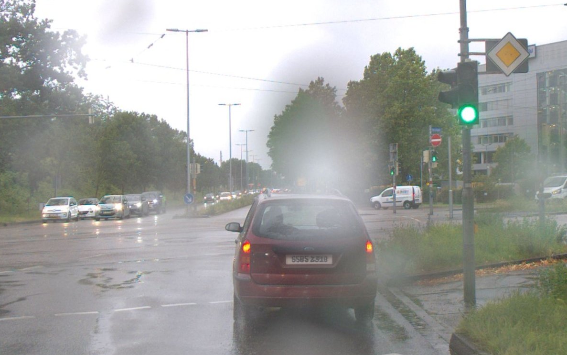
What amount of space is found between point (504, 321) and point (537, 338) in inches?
32.5

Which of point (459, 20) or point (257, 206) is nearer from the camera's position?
point (257, 206)

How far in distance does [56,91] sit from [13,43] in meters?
5.91

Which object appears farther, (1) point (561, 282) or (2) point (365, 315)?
(2) point (365, 315)

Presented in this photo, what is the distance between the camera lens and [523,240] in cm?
1436

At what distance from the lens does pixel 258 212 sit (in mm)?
8154

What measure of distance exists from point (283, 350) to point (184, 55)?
37.6m

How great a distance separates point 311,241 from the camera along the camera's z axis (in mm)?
8107

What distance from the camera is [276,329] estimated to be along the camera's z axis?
27.2ft

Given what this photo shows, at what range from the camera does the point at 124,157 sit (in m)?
80.3

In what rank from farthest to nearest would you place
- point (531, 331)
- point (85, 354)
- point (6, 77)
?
point (6, 77) > point (85, 354) > point (531, 331)

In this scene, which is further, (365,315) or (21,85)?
(21,85)

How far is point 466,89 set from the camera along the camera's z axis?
10393 millimetres

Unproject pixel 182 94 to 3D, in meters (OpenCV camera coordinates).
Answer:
(-5.78, -4.47, 44.25)

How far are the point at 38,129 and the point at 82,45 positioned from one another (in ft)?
26.3

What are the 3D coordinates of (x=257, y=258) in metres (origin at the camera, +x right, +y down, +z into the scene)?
(-0.27, 0.80, 8.03)

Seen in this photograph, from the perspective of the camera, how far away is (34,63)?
2328 inches

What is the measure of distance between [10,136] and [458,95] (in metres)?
45.8

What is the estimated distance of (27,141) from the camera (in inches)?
2080

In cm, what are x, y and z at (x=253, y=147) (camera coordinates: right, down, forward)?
(-31, -31, 815)

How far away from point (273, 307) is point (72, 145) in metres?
64.9

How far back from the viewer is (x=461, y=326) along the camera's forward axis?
304 inches

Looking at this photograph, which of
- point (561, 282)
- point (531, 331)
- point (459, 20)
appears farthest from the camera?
point (459, 20)
